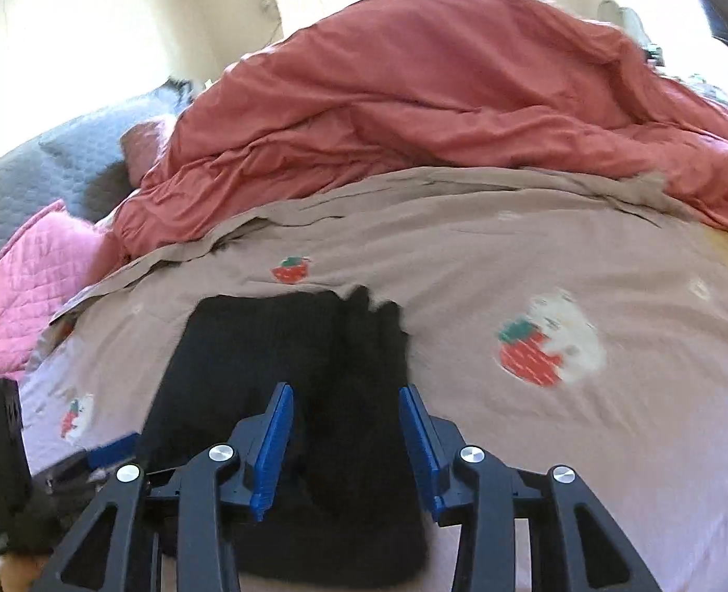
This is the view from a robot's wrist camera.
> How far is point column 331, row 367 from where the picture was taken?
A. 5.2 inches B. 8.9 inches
B. 8.9 inches
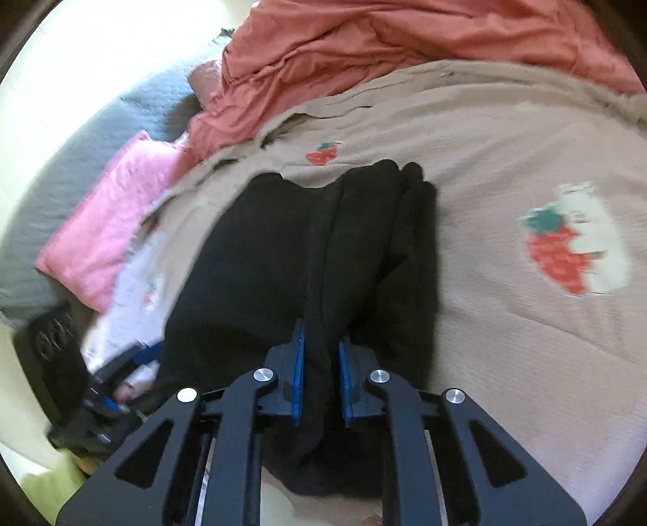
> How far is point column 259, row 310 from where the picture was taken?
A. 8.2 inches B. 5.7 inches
B. 5.7 inches
